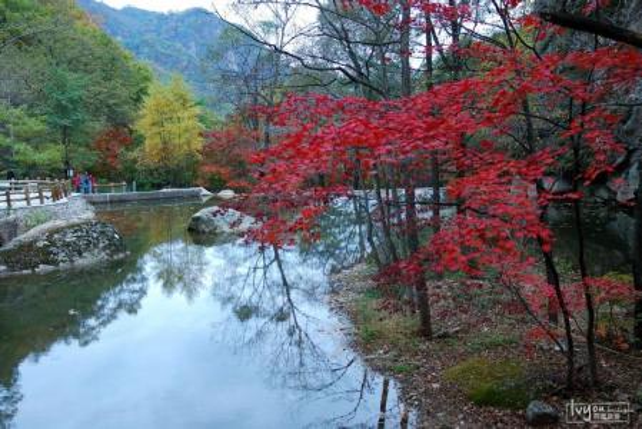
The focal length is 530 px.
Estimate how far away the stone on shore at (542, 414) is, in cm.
557.4
